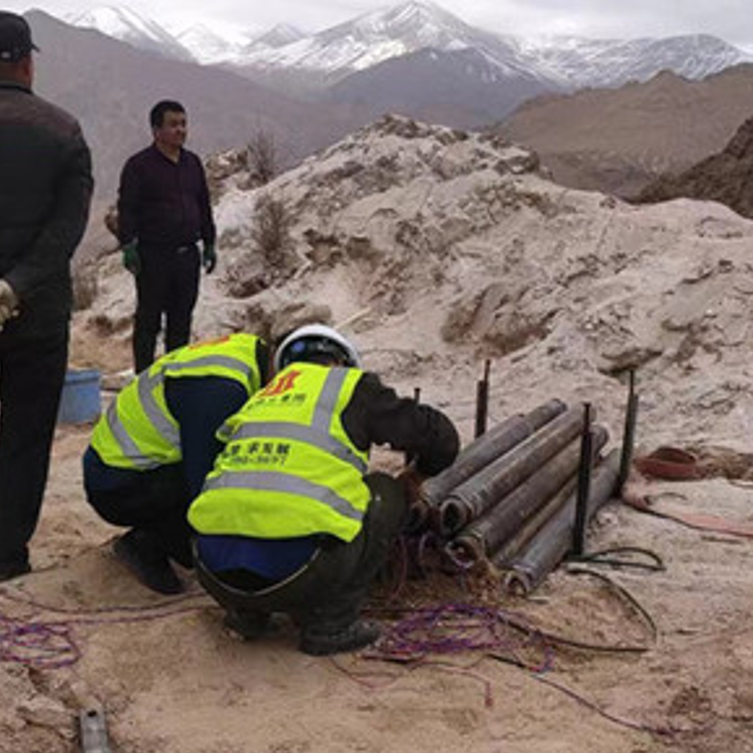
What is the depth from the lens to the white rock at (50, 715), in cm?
320.1
